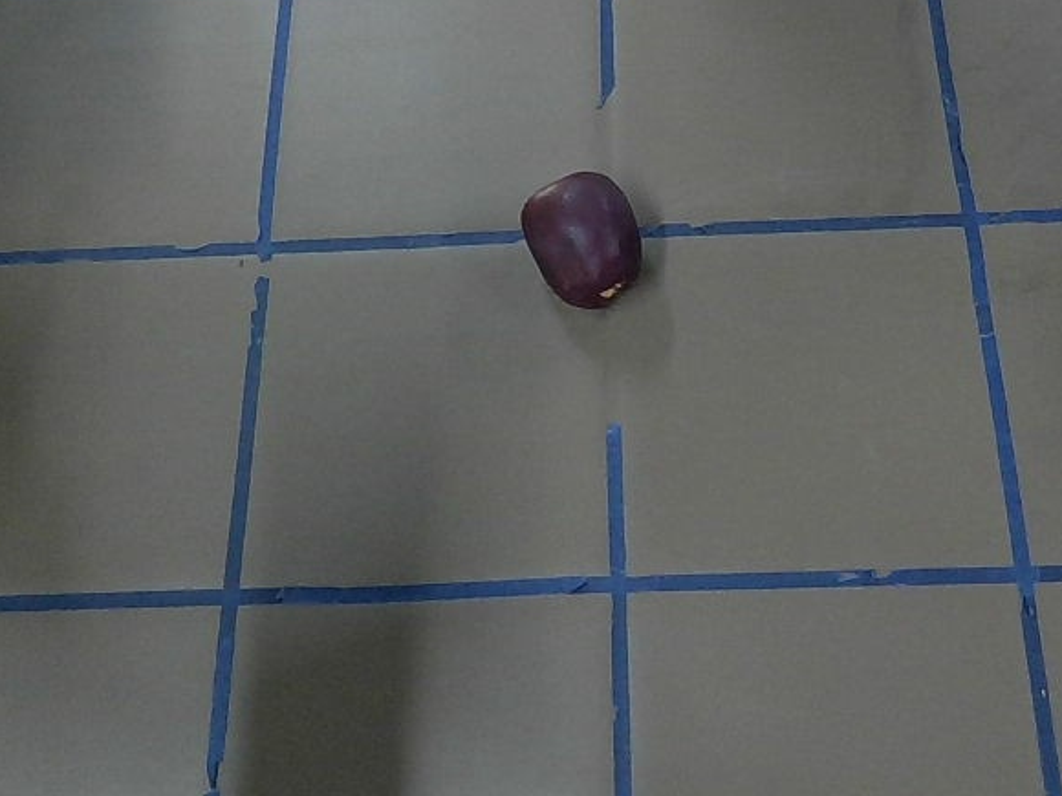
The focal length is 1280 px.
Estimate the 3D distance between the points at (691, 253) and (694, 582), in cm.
22.1
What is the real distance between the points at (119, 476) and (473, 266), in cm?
26.8
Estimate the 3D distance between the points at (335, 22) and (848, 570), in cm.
54.3
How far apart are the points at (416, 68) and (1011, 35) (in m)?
0.438
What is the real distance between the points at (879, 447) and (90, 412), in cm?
51.9
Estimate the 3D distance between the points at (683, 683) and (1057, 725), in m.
0.217
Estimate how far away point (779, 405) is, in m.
0.828
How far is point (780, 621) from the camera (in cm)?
77.2
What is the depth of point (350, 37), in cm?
96.0
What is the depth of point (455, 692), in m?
0.767
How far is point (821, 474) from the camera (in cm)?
80.4
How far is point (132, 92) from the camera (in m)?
0.954
